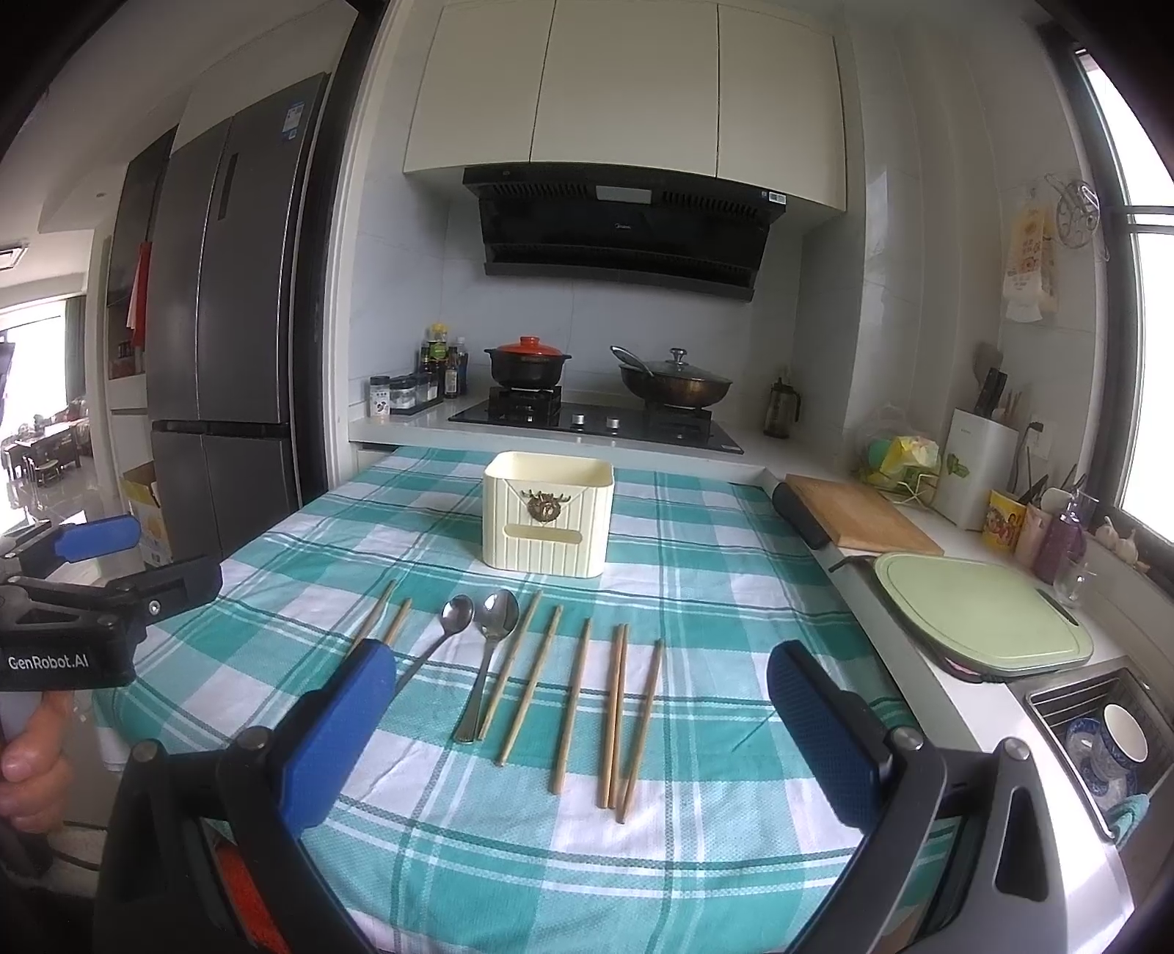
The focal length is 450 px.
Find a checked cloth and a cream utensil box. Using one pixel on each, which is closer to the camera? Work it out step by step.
Checked cloth: pixel (442, 849), depth: about 22.0 cm
Cream utensil box: pixel (544, 505), depth: about 54.0 cm
Comparison: 22.0 < 54.0
Closer to the camera: checked cloth
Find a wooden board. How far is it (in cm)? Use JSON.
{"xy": [858, 518], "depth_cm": 64.6}
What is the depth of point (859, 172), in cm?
76.5
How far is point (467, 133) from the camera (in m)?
0.907
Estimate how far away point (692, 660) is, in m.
0.438
